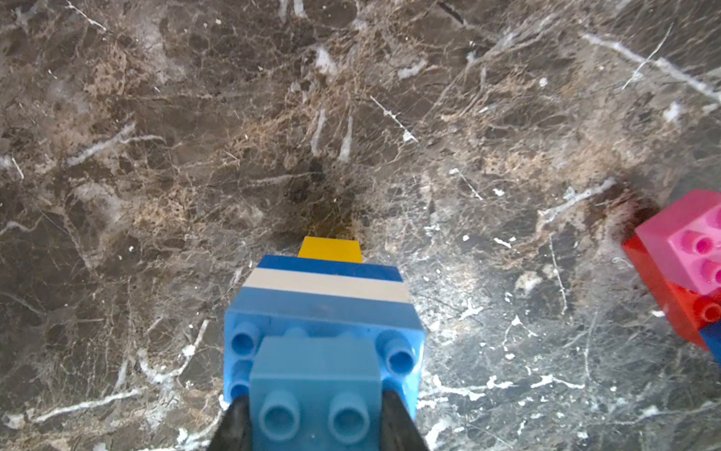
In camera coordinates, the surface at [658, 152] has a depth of 21 cm.
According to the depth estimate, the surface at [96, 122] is 18 cm from the camera.
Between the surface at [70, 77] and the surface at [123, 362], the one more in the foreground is the surface at [70, 77].
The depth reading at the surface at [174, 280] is 20 cm.
